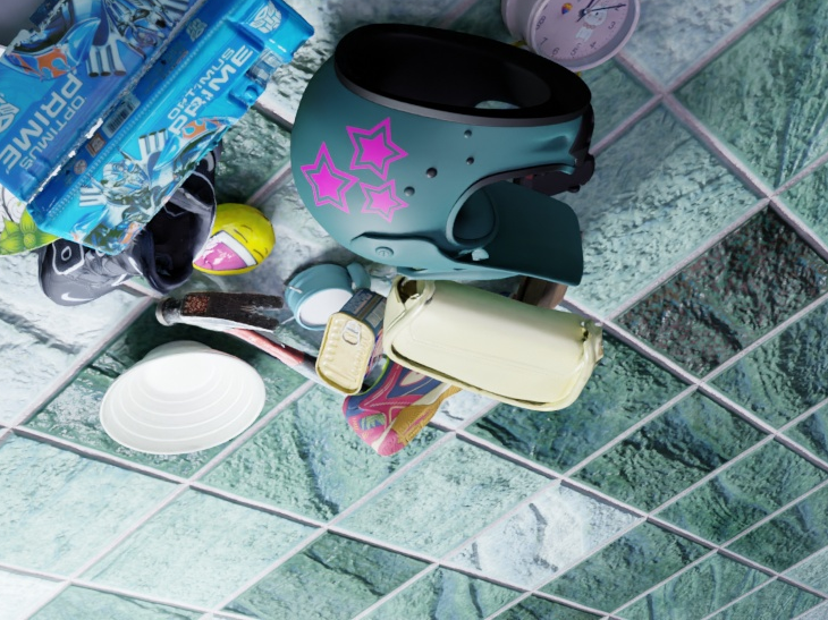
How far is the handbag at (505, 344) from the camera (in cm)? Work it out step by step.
Endpoints: (384, 314), (593, 372)
Actual span ≈ 21.6 cm
Span in pixels = √((593 − 384)² + (372 − 314)²) = 217 px
Focal length ≈ 1040 px
Distance = focal length × actual span ÷ span in pixels = 1040 × 21.6 ÷ 217 = 103.5 cm
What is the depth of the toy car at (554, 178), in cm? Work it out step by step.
Endpoints: (517, 184), (593, 156)
Actual span ≈ 8.3 cm
Span in pixels = √((593 − 517)² + (184 − 156)²) = 81 px
Distance = focal length × actual span ÷ span in pixels = 1040 × 8.3 ÷ 81 = 106.6 cm
